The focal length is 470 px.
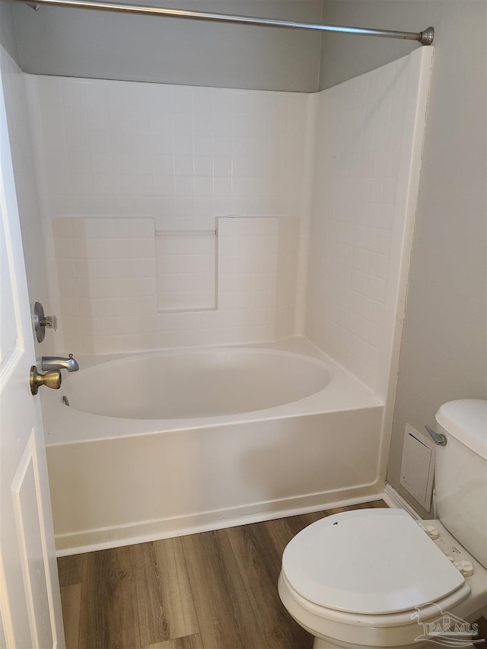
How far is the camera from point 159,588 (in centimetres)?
165

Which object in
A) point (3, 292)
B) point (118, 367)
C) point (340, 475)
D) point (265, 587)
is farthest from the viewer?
point (118, 367)

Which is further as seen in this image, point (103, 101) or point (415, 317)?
point (103, 101)

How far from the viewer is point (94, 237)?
2359 millimetres

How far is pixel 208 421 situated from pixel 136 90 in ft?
5.24

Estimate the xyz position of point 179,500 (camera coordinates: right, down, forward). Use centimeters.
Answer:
(-26, 70, 187)

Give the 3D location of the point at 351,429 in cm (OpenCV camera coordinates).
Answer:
(46, 45, 202)

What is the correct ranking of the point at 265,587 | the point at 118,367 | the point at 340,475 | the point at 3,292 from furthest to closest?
1. the point at 118,367
2. the point at 340,475
3. the point at 265,587
4. the point at 3,292

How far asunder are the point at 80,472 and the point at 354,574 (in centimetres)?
104

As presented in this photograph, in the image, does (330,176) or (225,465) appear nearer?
(225,465)

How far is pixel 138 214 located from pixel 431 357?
61.6 inches

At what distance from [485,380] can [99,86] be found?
206 centimetres

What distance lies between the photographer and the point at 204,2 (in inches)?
87.4

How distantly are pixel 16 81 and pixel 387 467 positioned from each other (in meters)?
2.30

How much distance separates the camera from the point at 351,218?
86.0 inches

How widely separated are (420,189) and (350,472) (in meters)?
1.21

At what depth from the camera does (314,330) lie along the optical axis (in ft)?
8.79

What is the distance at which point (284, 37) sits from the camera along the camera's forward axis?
7.79 feet

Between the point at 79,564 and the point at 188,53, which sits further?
the point at 188,53

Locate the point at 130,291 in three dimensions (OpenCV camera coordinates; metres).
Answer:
(-0.60, -0.17, 2.49)

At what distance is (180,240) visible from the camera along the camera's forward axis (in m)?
2.51

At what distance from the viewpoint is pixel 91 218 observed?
2.34 metres

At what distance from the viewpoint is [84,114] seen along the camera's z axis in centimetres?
222
